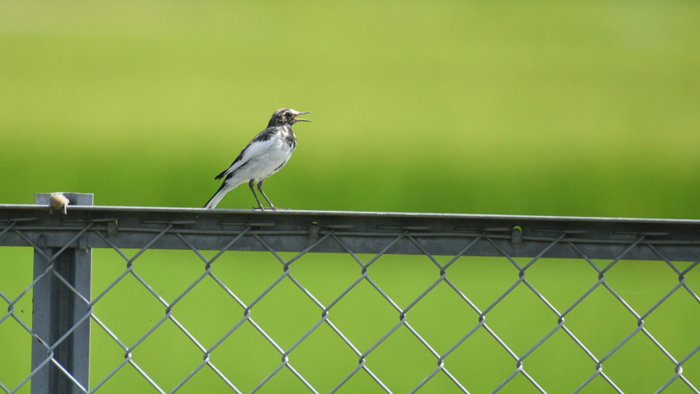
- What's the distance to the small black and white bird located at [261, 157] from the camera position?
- roughly 108.3 cm
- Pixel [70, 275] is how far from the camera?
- roughly 60.6 cm
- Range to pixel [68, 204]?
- roughly 59.7 cm
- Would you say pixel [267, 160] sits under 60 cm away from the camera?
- no
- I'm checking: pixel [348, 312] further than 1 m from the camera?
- yes
